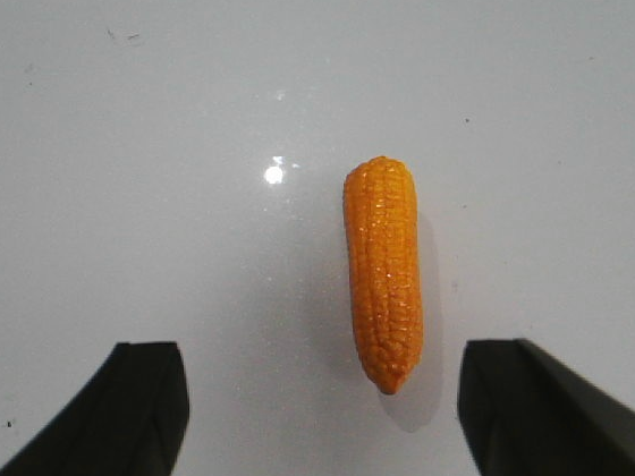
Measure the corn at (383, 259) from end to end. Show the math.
True span ≈ 13.3 cm
Edges: (376, 158), (394, 392)
Apparent span = √((394 − 376)² + (392 − 158)²) = 235 px
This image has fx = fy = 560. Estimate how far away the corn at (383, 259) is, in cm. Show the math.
Distance = focal length × true span / apparent span = 560 × 13.3 / 235 = 31.7 cm
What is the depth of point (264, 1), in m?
0.458
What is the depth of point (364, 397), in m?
0.320
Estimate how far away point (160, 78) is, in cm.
44.3
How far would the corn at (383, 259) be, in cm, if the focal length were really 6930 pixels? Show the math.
Distance = focal length × true span / apparent span = 6930 × 13.3 / 235 = 392.2 cm
